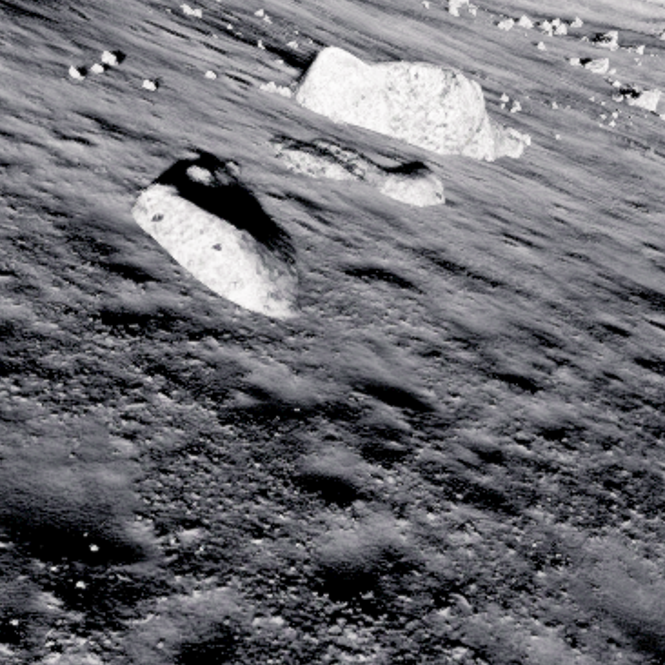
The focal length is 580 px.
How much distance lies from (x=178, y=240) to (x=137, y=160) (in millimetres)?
3050

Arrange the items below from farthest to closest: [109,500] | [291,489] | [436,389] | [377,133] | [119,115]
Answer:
[377,133]
[119,115]
[436,389]
[291,489]
[109,500]

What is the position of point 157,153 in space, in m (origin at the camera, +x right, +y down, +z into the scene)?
(-3.27, -3.36, 11.19)

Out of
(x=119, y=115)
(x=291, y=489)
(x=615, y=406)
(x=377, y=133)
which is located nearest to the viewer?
(x=291, y=489)

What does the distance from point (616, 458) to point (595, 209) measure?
43.9ft

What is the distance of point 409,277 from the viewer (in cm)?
1044

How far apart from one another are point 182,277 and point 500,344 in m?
5.11

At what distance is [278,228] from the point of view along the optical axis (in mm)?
10368

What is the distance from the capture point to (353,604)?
16.1 feet

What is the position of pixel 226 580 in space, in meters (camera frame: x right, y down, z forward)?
(-0.85, 2.02, 4.77)

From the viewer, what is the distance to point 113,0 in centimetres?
1888

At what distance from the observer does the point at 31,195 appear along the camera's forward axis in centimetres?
881

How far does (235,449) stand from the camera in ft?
19.6

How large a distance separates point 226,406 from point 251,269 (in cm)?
246

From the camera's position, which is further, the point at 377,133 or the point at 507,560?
the point at 377,133

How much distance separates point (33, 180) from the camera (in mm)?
9145

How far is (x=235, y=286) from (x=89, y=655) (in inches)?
197

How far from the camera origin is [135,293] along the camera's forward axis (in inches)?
300

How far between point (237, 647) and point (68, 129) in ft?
31.8

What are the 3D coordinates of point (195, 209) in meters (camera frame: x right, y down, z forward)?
(-1.98, -1.79, 8.66)

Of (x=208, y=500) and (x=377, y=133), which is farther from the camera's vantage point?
(x=377, y=133)

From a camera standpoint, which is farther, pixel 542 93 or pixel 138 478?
pixel 542 93

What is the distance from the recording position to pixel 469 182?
644 inches
